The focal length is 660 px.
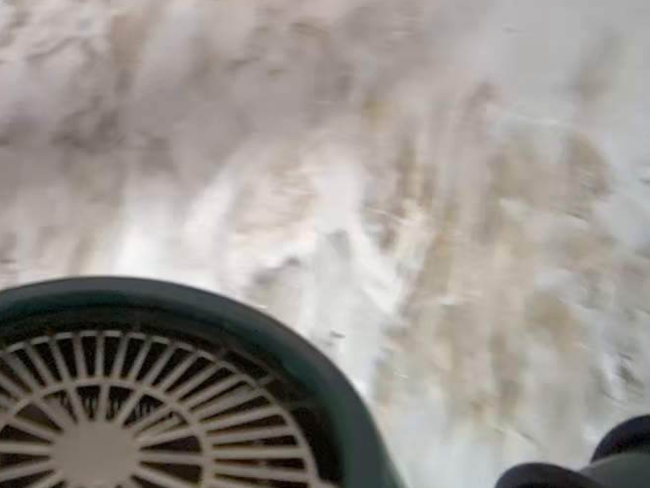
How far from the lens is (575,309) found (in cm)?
46.8

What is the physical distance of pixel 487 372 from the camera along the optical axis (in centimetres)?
42.0

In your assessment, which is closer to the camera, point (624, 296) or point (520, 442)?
point (520, 442)

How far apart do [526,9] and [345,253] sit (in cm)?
19.0

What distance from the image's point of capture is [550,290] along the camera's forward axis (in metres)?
0.453

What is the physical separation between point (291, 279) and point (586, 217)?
0.729 feet

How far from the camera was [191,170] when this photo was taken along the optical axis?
28.8cm

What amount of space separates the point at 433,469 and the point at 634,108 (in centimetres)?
26.1

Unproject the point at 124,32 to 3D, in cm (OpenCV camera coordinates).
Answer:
(-8.2, -8.3, 26.2)

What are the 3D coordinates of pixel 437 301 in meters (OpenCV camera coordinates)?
(0.052, 0.026, 0.393)

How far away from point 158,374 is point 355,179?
274 millimetres

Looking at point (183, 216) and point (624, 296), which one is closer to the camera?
point (183, 216)

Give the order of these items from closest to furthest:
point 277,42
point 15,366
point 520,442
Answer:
point 15,366 → point 277,42 → point 520,442

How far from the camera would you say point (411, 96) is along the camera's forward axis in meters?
0.375

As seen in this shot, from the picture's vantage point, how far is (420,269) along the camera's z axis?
384 millimetres

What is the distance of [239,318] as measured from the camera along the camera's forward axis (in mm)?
89

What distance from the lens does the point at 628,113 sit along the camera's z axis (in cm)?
49.9

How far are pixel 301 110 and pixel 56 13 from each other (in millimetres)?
129

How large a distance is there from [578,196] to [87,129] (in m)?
0.318

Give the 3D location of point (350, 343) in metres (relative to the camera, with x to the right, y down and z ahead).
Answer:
(0.008, 0.044, 0.354)

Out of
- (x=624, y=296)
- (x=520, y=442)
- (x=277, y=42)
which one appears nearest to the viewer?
(x=277, y=42)

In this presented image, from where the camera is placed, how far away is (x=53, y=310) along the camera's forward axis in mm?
84
